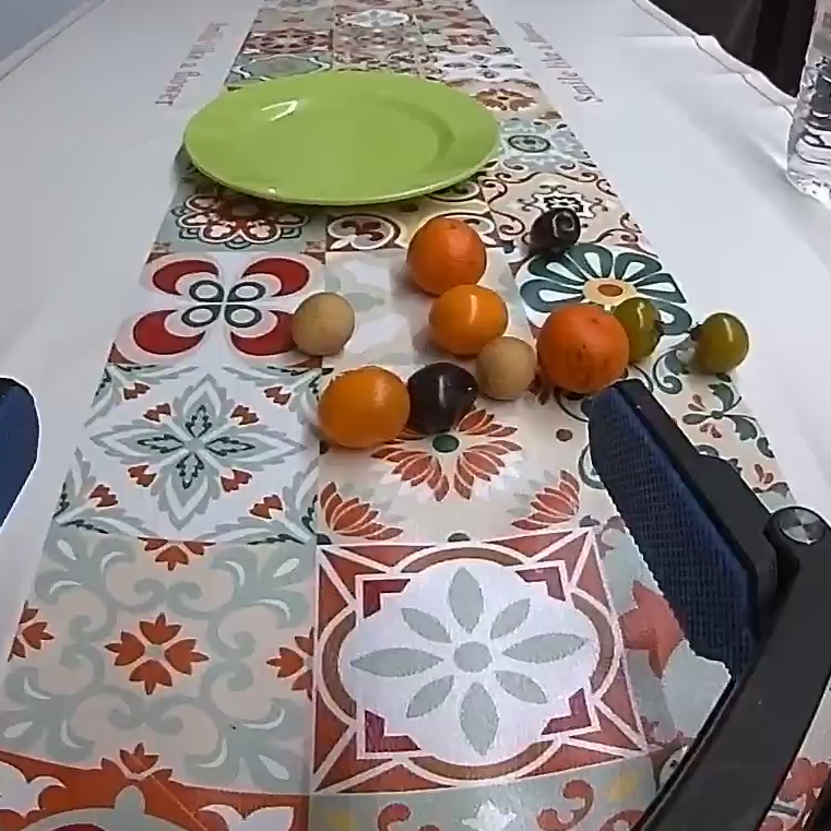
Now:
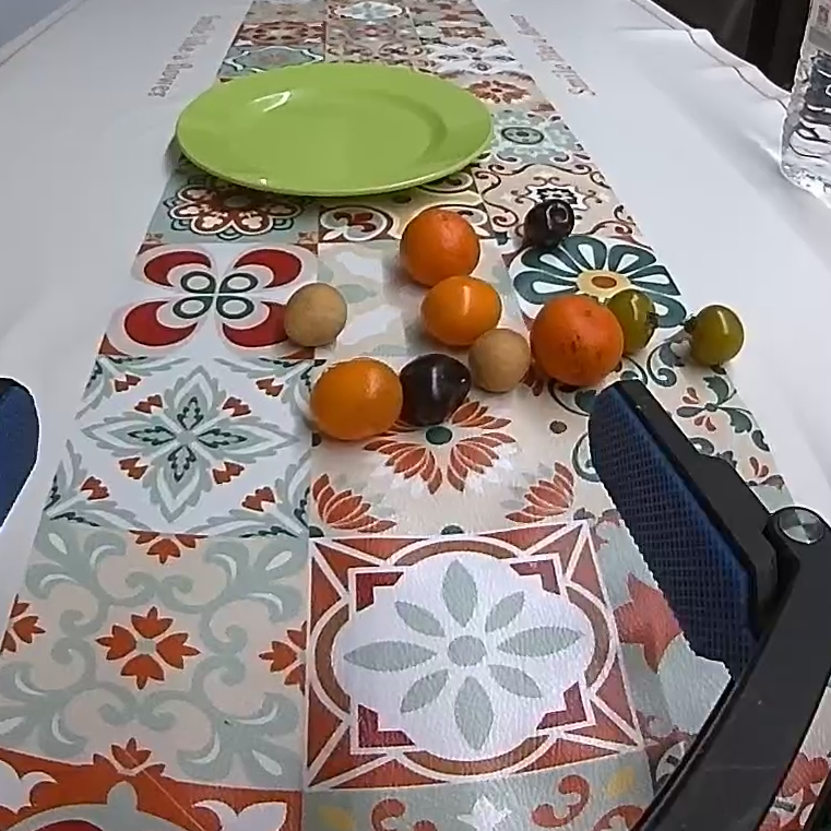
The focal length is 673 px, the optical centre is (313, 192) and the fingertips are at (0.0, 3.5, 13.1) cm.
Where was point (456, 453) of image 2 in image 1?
[463, 461]
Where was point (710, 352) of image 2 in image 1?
[715, 359]
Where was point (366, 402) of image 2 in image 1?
[373, 410]
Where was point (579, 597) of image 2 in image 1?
[584, 604]
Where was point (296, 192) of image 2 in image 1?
[304, 201]
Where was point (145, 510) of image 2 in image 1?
[154, 517]
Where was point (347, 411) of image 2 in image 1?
[354, 419]
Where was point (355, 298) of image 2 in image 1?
[363, 307]
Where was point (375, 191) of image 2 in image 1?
[382, 200]
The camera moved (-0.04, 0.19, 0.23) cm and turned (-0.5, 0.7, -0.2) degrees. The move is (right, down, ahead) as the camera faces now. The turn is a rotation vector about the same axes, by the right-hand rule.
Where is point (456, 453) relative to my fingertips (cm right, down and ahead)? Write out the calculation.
Match in image 1: (463, 461)
Lens distortion: too large to triangulate
Estimated depth ≈ 23.9 cm
Right of the camera ≈ 5.5 cm
Down from the camera ≈ 10.0 cm
Offset = (right, down, depth) − fingertips = (5.5, 10.0, 23.9) − (0.0, 3.5, 13.1) = (5.5, 6.5, 10.8) cm
Is that point where the fingertips would close? no
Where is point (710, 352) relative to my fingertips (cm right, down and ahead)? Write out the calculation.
Match in image 1: (715, 359)
Lens distortion: too large to triangulate
Estimated depth ≈ 25.9 cm
Right of the camera ≈ 17.9 cm
Down from the camera ≈ 7.2 cm
Offset = (right, down, depth) − fingertips = (17.9, 7.2, 25.9) − (0.0, 3.5, 13.1) = (17.9, 3.7, 12.8) cm
Is that point where the fingertips would close? no
